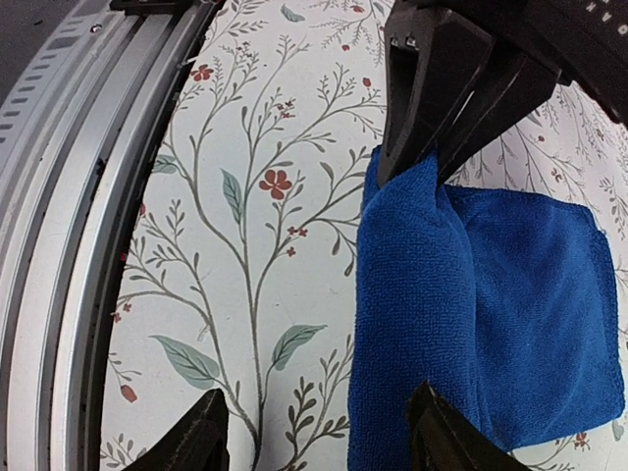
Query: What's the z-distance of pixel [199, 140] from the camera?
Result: 16.6 cm.
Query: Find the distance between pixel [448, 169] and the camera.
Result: 12.3 cm.
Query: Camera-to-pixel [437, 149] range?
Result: 12.2 cm.
